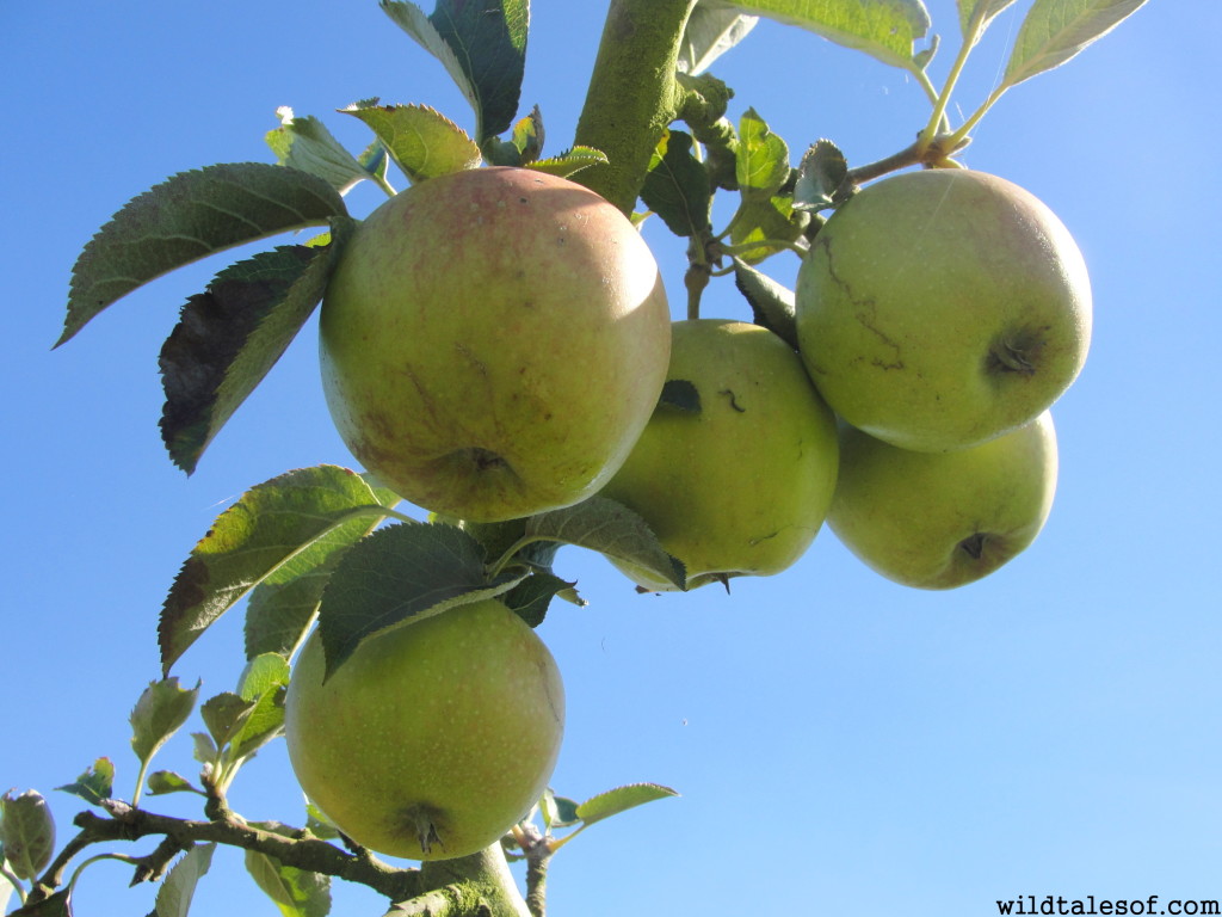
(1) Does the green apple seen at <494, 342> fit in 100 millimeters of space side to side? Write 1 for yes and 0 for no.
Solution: 1
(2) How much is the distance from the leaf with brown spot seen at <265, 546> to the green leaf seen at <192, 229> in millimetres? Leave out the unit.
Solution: 88
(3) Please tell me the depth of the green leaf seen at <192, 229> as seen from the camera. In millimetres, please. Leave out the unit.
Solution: 361
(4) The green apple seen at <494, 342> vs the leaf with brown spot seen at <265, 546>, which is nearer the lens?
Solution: green apple
